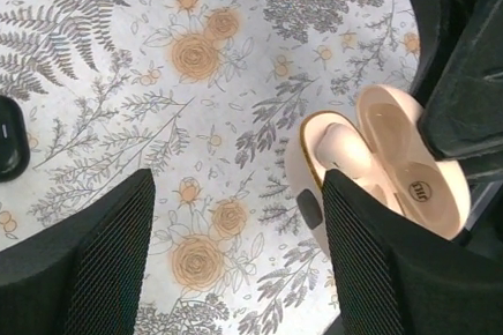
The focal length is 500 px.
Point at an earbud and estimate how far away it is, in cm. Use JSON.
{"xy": [342, 153], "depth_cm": 15.5}
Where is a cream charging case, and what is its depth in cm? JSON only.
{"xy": [417, 183], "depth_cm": 15.4}
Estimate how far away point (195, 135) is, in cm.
41.1
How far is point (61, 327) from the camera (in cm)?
7.3
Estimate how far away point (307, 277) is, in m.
0.394
